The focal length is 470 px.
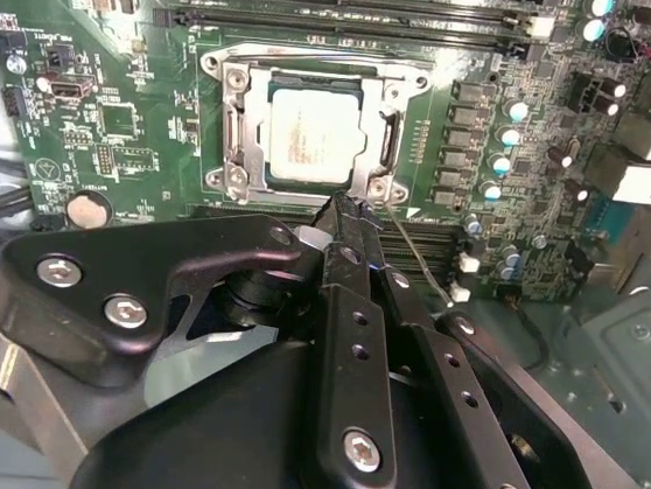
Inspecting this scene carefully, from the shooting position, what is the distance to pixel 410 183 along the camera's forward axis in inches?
9.27

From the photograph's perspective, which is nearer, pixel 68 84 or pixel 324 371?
pixel 324 371

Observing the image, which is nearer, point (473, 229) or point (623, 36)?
point (623, 36)

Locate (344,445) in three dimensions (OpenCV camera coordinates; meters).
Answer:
(0.003, 0.027, 0.062)

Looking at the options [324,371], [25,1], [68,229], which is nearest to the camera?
[324,371]

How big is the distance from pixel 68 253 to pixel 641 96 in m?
0.24

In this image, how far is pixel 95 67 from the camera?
20.3 centimetres

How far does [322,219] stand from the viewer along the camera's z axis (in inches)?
6.10

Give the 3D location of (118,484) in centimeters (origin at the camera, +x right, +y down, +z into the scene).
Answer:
(-2.3, 2.7, 5.0)

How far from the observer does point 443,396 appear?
81mm

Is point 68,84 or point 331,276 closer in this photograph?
point 331,276

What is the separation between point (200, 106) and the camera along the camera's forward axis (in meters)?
0.21

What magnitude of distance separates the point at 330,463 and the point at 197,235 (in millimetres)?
55

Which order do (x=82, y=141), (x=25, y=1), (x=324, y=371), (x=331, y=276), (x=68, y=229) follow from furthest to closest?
(x=68, y=229), (x=82, y=141), (x=25, y=1), (x=331, y=276), (x=324, y=371)

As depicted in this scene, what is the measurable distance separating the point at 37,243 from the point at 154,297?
0.065 feet

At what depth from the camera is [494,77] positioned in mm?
208

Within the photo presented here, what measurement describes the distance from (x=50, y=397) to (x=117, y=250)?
0.03m

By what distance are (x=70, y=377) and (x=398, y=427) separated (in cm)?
5.2

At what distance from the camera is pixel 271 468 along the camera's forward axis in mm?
61

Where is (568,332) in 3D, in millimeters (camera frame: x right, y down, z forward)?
(122, 44, 234)

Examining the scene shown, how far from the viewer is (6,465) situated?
16.8cm

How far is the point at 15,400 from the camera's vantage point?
0.07 metres

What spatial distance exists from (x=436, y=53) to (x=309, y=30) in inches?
2.20
